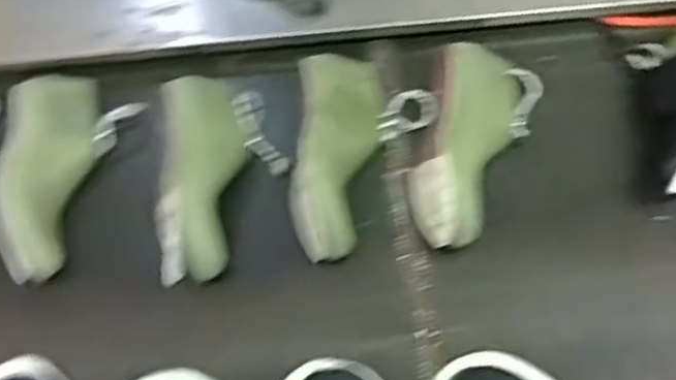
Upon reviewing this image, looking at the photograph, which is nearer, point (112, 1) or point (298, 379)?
point (298, 379)

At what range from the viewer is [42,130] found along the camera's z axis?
781 mm

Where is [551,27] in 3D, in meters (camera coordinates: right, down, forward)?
(0.262, -0.200, 0.900)

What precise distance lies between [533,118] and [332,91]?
0.775ft

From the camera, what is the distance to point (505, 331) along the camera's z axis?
742 mm

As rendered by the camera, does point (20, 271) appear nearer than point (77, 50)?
Yes

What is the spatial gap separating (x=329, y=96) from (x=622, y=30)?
0.38m

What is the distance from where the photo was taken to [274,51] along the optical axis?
34.90 inches

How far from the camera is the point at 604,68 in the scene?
2.879 feet

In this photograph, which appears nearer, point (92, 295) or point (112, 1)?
point (92, 295)

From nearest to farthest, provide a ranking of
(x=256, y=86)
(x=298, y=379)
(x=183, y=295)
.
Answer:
(x=298, y=379)
(x=183, y=295)
(x=256, y=86)

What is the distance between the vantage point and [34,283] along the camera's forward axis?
752 millimetres

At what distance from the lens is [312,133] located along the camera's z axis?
0.77 m

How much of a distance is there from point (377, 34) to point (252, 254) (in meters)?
0.31

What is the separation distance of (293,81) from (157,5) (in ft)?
0.66

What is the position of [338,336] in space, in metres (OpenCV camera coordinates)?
(0.000, 0.153, 0.757)

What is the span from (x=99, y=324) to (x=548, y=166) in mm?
528

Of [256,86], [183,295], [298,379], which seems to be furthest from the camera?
[256,86]

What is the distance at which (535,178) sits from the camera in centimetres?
81.1

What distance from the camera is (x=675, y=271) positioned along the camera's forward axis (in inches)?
29.96

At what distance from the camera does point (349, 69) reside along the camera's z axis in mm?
825

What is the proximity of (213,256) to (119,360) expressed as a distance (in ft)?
0.52

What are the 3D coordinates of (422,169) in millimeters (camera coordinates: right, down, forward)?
(92, -22, 792)
